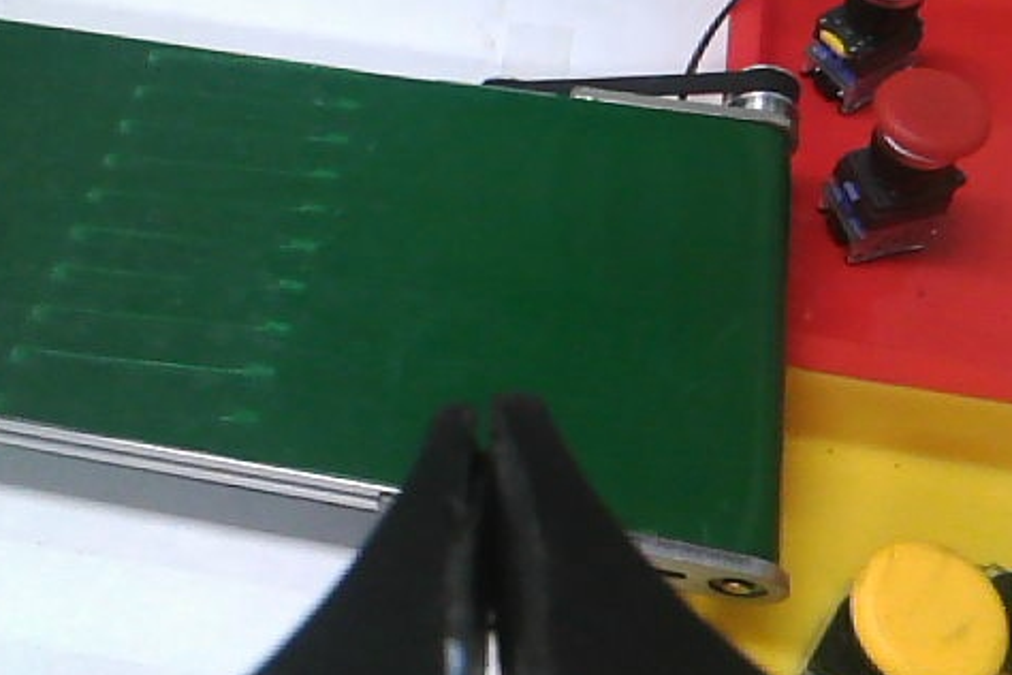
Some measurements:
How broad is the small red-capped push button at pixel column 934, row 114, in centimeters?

About 3.8 cm

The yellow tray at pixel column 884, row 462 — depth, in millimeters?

About 368 mm

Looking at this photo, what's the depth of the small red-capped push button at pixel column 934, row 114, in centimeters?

About 35.7 cm

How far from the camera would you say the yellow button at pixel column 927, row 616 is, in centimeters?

About 26.6 cm

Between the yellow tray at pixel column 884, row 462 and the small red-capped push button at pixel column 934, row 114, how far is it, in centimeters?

About 12.1 cm

